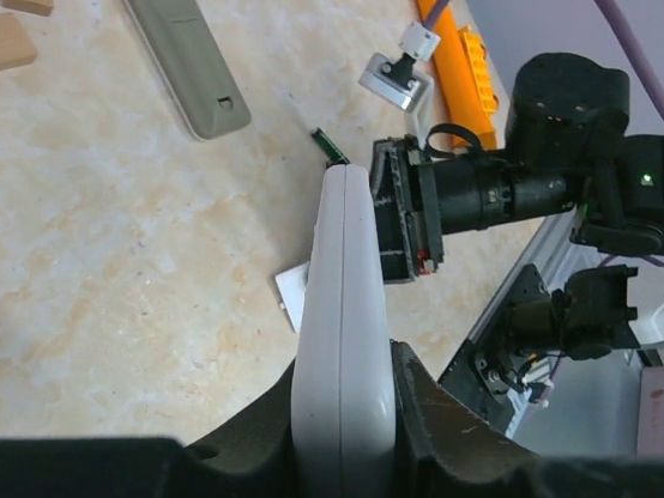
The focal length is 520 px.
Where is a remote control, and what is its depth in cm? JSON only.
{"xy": [193, 72], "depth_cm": 35.9}
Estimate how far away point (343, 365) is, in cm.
8.4
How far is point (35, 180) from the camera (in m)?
0.298
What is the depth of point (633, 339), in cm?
50.1
